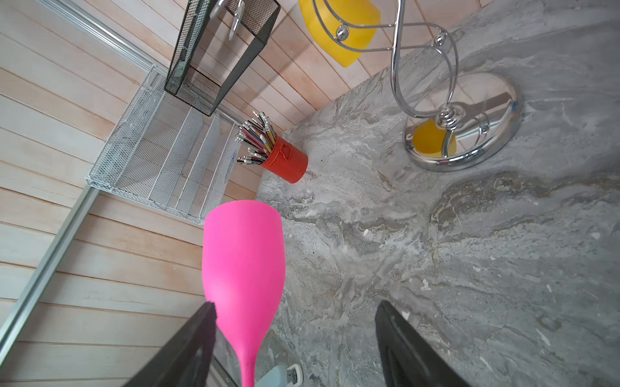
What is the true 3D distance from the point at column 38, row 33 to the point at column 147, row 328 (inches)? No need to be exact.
31 in.
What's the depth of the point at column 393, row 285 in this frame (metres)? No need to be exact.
0.31 m.
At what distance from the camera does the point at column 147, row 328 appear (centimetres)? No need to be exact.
62 cm.
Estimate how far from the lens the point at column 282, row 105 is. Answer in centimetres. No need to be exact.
74 cm.
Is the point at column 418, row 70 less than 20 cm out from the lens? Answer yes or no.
No.
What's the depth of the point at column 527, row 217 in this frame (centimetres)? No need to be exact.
23 cm.
